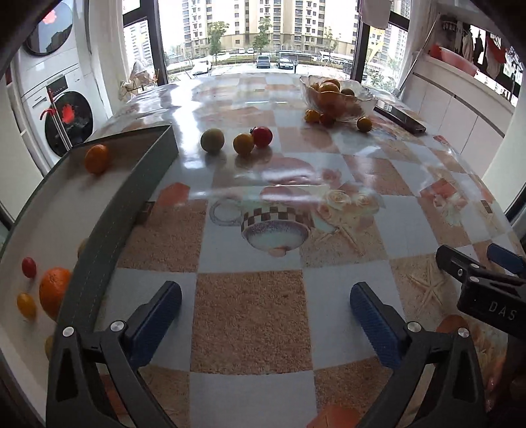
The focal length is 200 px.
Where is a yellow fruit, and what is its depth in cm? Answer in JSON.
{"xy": [243, 143], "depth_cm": 18.5}
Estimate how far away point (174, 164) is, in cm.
18.9
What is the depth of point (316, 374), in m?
0.083
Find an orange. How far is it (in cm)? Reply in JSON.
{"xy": [97, 156], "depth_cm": 16.9}
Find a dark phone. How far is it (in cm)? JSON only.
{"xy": [388, 110], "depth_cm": 30.4}
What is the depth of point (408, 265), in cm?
12.1
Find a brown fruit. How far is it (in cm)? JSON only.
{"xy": [364, 123], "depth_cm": 23.1}
